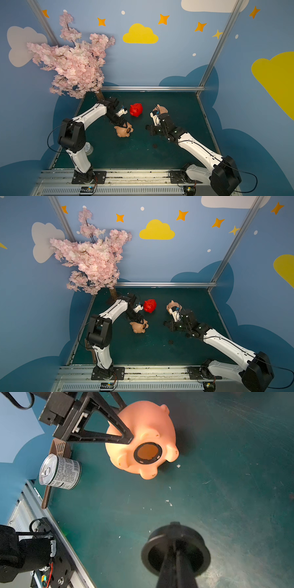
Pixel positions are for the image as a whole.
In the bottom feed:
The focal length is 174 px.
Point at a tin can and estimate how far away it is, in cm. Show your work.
Pixel: (59, 472)
Edge pixels: (41, 467), (79, 478)
Span in the image = √((79 - 41)² + (478 - 467)²) = 40 px
True span ≈ 10.0 cm
Distance from the camera = focal length × true span / span in the image = 174 × 10.0 / 40 = 43.5 cm
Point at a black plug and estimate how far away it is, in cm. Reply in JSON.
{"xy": [155, 557], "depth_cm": 10.0}
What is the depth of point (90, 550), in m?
0.368
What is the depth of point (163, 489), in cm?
31.3
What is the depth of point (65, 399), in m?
0.198
